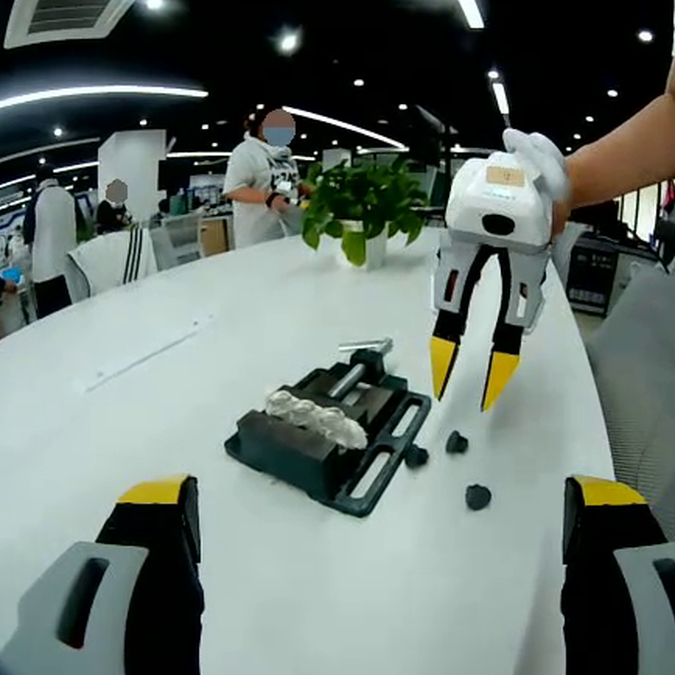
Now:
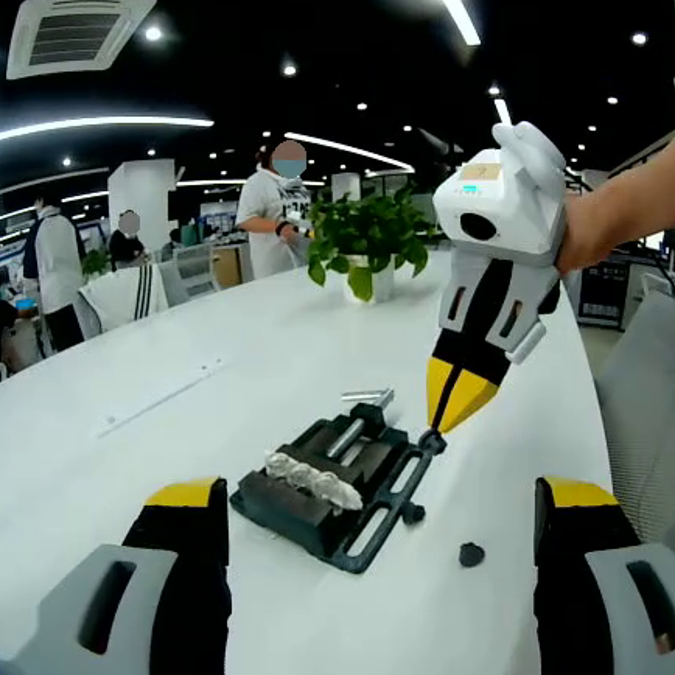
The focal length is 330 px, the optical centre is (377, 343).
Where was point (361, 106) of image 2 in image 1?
[358, 82]
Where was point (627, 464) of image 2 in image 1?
[622, 422]
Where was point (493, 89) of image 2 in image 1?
[492, 72]
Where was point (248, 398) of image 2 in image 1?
[242, 350]
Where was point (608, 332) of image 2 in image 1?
[595, 318]
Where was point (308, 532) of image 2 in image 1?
[312, 470]
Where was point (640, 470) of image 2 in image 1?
[635, 427]
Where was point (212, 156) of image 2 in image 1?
[204, 127]
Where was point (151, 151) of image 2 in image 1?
[143, 121]
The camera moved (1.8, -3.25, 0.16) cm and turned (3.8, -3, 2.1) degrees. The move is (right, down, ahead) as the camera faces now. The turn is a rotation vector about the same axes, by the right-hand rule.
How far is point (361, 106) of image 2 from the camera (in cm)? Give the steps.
In image 1: (358, 82)
Lens distortion: too large to triangulate
Depth ≈ 377.7 cm
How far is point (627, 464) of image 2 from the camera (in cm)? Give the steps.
In image 1: (622, 422)
Lens distortion: too large to triangulate
Depth ≈ 24.6 cm
